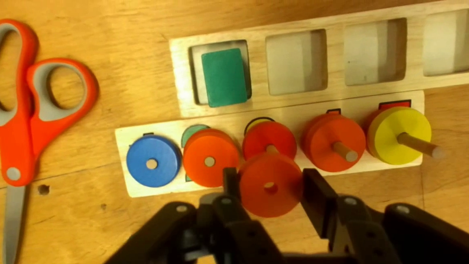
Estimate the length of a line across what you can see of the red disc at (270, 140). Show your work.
True size: about 3.5 cm
Opposite edges: (243, 140), (295, 140)
Apparent size = 295 - 243 = 52 px
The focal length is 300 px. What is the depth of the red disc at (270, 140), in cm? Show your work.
Distance from the camera = focal length * true size / apparent size = 300 * 3.5 / 52 = 20.2 cm
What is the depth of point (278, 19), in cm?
20.3
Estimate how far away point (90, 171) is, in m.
0.236
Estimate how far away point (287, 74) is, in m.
0.209
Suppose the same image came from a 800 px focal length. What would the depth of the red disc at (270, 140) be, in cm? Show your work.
Distance from the camera = focal length * true size / apparent size = 800 * 3.5 / 52 = 53.8 cm
